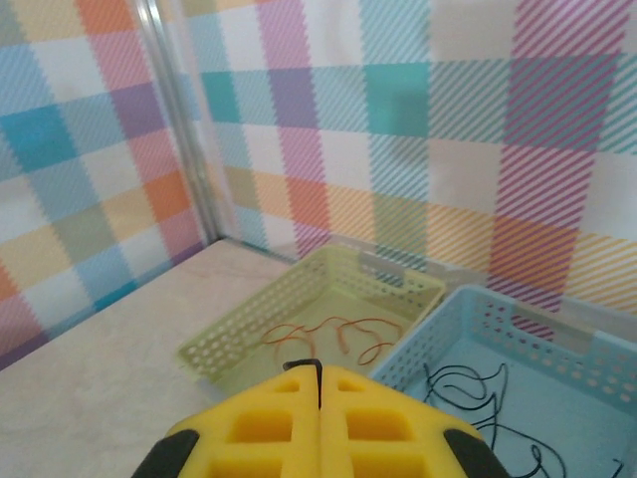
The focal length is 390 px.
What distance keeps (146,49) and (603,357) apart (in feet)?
2.692

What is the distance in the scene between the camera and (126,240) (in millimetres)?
764

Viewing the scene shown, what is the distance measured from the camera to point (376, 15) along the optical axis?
45.2cm

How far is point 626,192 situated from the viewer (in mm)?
377

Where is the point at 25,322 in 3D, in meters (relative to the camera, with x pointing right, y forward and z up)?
(-0.489, 0.657, -0.139)

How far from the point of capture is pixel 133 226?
2.519ft

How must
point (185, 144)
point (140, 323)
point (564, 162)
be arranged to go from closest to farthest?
point (564, 162)
point (140, 323)
point (185, 144)

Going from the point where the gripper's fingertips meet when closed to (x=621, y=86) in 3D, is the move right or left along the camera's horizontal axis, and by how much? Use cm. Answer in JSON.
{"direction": "right", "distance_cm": 27.2}

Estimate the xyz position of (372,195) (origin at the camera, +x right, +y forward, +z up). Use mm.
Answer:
(87, 578, 66)

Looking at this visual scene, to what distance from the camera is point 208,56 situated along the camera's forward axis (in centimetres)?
66.7

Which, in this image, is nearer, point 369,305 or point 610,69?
point 610,69

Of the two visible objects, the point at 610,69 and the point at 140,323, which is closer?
the point at 610,69

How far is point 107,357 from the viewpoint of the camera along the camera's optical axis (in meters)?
0.588

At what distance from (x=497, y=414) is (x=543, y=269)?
0.583 feet

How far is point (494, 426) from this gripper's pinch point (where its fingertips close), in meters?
0.400

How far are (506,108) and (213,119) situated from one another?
0.520 m

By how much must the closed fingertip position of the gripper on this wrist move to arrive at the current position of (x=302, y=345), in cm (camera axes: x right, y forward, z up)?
(-1.8, 45.8, -11.2)

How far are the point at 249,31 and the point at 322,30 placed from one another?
140 mm

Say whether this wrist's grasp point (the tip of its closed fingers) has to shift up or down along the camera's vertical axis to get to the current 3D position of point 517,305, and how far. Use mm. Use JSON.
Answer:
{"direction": "down", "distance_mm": 39}

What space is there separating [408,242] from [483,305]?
14.2 centimetres

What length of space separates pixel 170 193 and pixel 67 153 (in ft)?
0.678

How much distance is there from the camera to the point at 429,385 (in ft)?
1.504

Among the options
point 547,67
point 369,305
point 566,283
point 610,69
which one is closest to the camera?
point 610,69

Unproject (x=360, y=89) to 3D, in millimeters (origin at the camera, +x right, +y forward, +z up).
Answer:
(61, 510, 198)

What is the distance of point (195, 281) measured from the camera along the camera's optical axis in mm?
734

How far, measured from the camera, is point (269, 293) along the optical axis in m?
0.553
